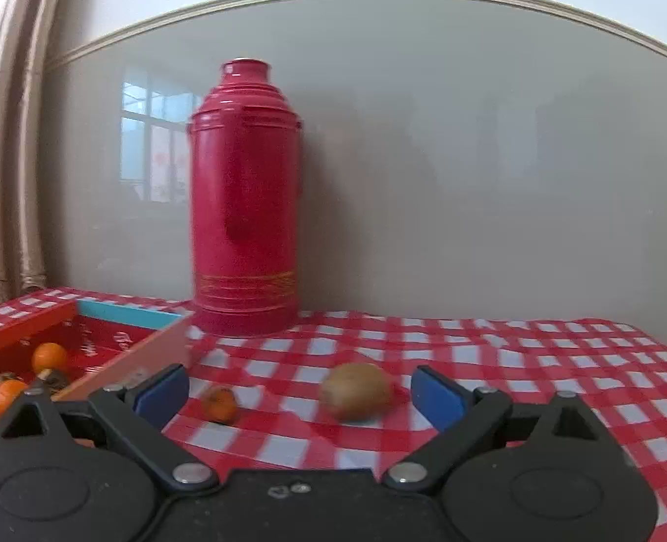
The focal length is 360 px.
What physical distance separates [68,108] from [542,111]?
93.3 centimetres

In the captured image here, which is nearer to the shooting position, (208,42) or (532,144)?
(532,144)

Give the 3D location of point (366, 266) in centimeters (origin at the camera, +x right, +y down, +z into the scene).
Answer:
(5.0, -0.7, 56.0)

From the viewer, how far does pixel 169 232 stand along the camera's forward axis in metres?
0.603

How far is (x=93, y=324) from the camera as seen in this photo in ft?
1.198

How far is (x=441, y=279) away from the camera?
0.546 metres

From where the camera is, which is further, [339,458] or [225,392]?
[225,392]

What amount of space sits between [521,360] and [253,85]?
0.462 meters

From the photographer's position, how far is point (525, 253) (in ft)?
1.703

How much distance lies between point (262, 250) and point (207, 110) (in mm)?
188

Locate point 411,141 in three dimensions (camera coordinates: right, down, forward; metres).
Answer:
(0.120, -0.194, 0.519)

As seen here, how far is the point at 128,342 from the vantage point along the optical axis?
14.14 inches

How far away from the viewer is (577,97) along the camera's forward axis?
18.00 inches

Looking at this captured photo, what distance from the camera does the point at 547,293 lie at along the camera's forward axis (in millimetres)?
523

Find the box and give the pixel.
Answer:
[129, 337]

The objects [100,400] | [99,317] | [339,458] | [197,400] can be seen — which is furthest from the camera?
[99,317]

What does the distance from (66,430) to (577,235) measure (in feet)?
2.111

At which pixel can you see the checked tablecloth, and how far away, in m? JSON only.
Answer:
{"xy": [532, 357], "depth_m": 0.386}

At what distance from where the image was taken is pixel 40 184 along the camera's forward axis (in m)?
0.639
